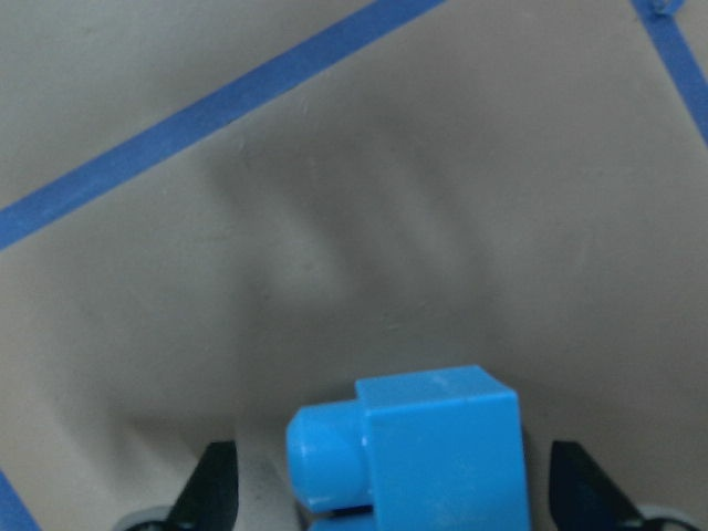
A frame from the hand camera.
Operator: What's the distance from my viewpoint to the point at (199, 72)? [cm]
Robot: It's 14.6 cm away.
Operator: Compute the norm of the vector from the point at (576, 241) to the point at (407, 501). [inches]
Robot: Estimated: 3.6 in.
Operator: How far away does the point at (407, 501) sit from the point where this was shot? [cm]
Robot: The point at (407, 501) sits about 12.4 cm away.
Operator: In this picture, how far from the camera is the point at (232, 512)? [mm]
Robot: I'd say 141 mm.
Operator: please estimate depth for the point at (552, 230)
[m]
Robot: Maybe 0.157 m.
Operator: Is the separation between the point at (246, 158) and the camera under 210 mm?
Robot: Yes.
